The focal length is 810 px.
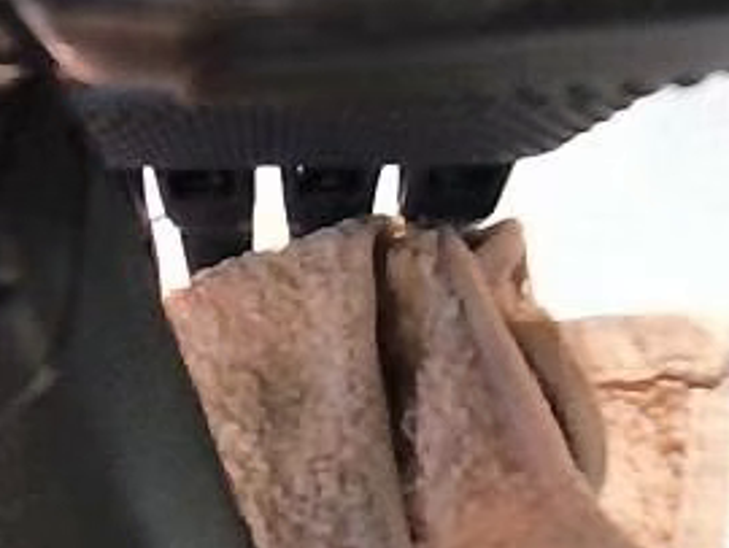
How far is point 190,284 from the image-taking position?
0.120 metres

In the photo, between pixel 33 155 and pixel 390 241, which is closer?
pixel 33 155

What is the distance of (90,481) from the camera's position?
0.059m

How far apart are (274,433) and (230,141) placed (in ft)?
0.147

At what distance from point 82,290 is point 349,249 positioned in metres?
0.056

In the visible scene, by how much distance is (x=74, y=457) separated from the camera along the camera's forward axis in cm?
5.8

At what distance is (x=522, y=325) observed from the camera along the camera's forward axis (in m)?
0.108

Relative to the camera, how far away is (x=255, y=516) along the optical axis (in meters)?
0.104

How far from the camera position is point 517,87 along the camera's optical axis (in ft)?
0.197

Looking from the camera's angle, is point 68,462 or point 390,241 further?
point 390,241

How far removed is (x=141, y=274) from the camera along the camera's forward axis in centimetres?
6.7

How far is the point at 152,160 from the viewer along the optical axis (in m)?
0.083

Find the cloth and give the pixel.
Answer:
[471,449]

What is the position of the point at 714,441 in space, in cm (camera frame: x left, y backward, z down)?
(-4.9, -12.2, 2.4)

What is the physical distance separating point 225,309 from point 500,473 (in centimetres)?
4.3

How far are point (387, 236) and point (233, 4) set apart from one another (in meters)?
0.066

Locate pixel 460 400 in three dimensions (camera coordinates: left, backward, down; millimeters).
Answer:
(-12, -104, 16)
